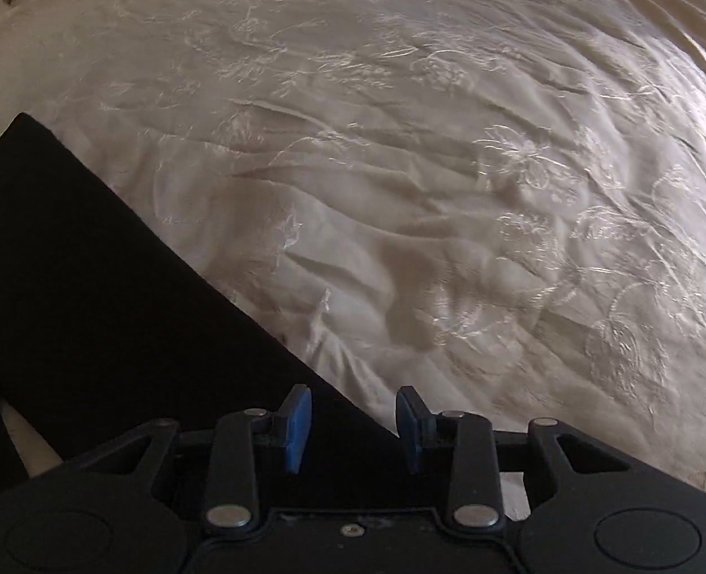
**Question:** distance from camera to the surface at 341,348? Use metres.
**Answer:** about 0.188 metres

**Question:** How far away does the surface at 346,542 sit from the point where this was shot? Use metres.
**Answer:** about 0.051 metres

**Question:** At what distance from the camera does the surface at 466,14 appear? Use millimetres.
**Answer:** about 399 millimetres

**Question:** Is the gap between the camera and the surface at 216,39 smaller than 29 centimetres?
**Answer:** no

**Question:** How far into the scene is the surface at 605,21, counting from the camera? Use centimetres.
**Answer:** about 41.6 centimetres

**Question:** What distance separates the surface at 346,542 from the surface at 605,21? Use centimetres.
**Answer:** about 64.2 centimetres

